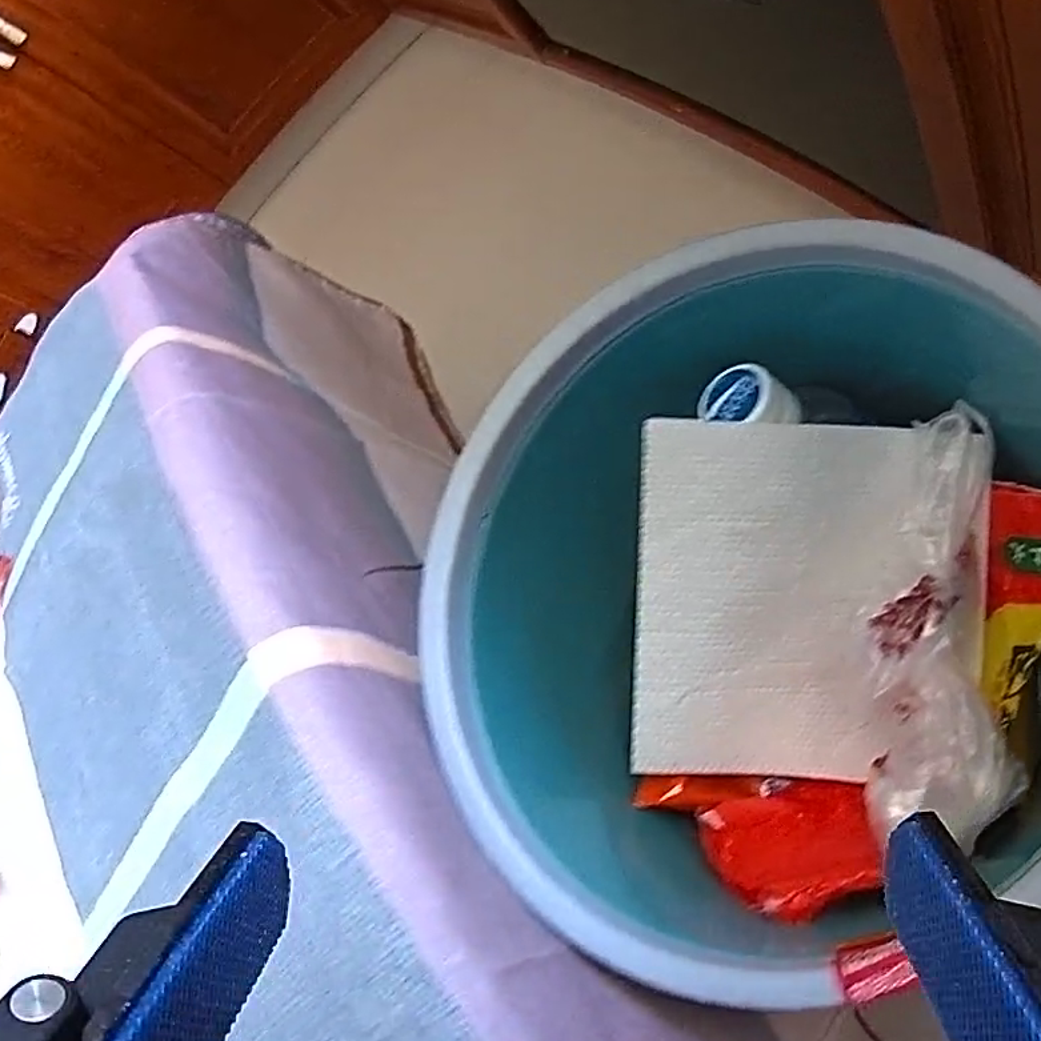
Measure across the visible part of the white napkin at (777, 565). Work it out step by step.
Physical size ~ 12.7 cm
Edge pixels: (770, 774), (783, 424)
Apparent size = sqrt((783 - 770)**2 + (774 - 424)**2) = 350 px
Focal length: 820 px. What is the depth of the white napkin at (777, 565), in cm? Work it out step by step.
Distance from the camera = focal length * physical size / apparent size = 820 * 12.7 / 350 = 29.8 cm
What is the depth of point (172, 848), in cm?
24.2
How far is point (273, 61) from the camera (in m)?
1.059
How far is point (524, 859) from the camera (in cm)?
23.6
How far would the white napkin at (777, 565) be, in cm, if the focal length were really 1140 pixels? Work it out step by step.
Distance from the camera = focal length * physical size / apparent size = 1140 * 12.7 / 350 = 41.4 cm
